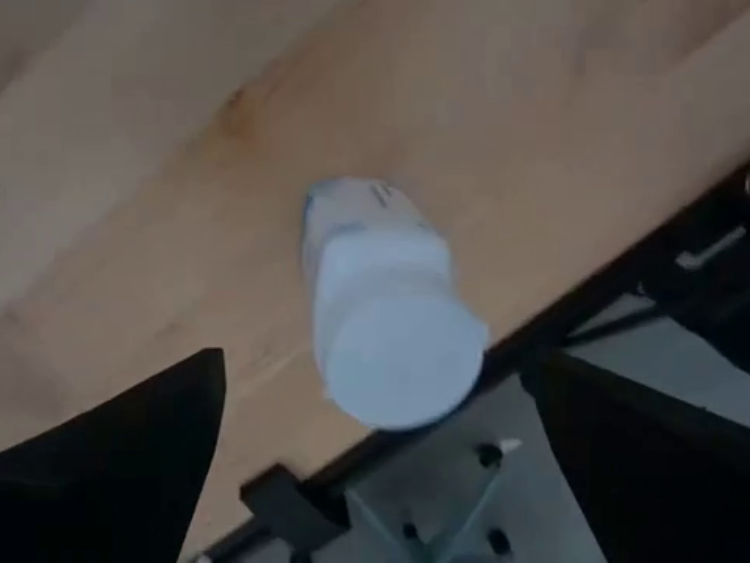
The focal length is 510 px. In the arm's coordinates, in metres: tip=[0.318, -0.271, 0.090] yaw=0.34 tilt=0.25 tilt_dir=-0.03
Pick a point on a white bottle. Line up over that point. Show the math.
White bottle: pixel (400, 335)
Spot straight below the gripper: (370, 346)
Offset right in the picture ≈ 0.007 m
Offset up in the picture ≈ 0.003 m
Picture right, in the arm's axes = (cos(yaw), sin(yaw)) = (cos(0.34), sin(0.34)) = (0.943, 0.333)
Picture up, in the arm's axes = (-sin(yaw), cos(yaw)) = (-0.333, 0.943)
Move = offset right × picture right + offset up × picture up = 0.007 × (0.943, 0.333) + 0.003 × (-0.333, 0.943) = (0.006, 0.005) m
Goal = tip + move = (0.318, -0.271) + (0.006, 0.005) = (0.324, -0.266) m
Distance to move = √(0.006² + 0.005²) = 0.008 m
Lined up to begin with (within 0.02 m)? 0.008 < 0.02, so yes
